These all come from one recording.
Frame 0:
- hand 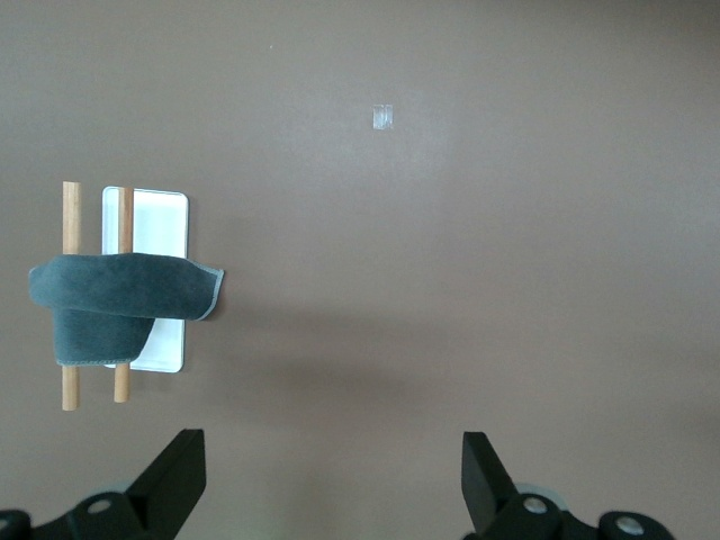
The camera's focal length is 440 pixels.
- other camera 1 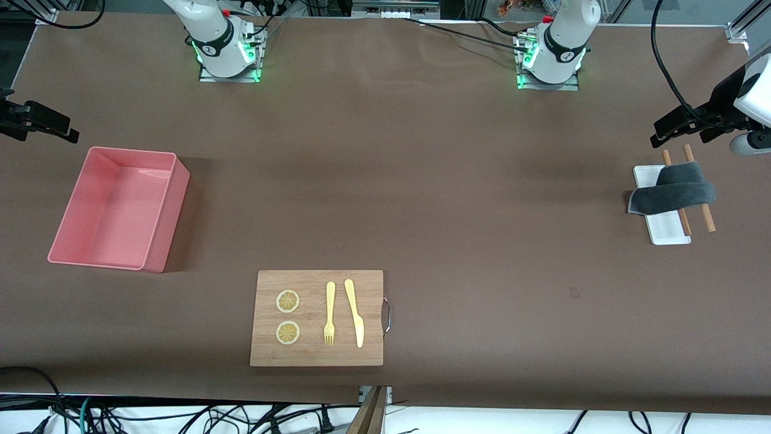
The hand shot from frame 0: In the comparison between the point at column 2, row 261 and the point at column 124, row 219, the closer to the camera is the point at column 124, row 219.
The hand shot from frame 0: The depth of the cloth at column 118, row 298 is 0.45 m.
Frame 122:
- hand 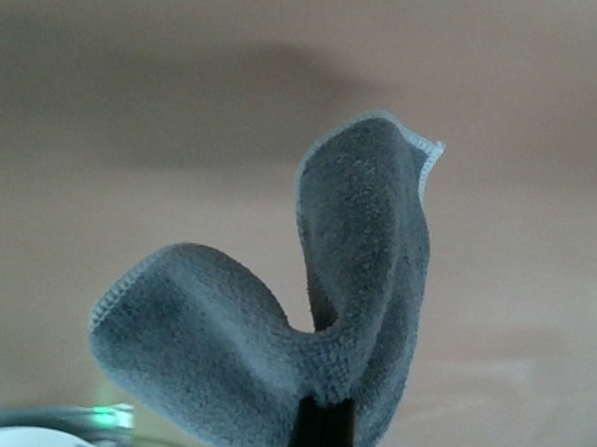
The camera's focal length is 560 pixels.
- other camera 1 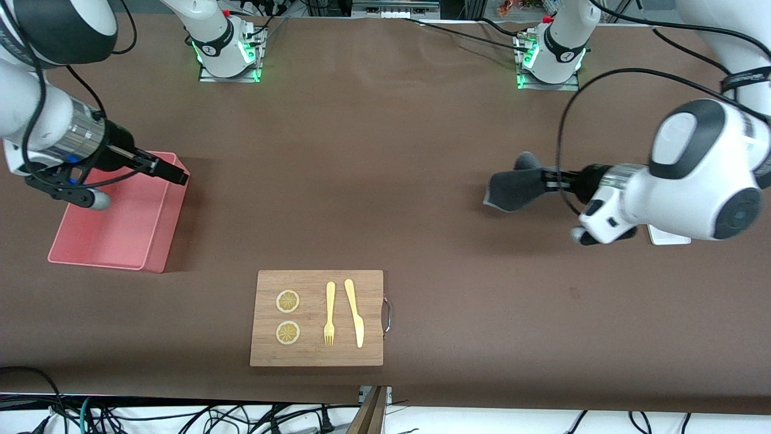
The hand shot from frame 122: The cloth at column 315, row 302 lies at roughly 0.18 m from the camera.
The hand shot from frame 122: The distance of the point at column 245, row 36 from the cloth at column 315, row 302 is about 0.27 m.
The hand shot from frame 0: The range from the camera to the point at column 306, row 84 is 0.54 m.
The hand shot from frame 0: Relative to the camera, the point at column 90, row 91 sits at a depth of 0.54 m.
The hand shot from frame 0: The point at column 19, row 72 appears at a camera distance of 0.53 m.
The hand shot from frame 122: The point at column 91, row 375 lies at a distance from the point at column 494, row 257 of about 0.44 m.
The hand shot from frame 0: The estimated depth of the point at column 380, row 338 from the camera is 0.59 m.
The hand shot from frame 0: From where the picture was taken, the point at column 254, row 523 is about 0.63 m away.
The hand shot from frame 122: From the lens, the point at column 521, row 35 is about 0.42 m away.
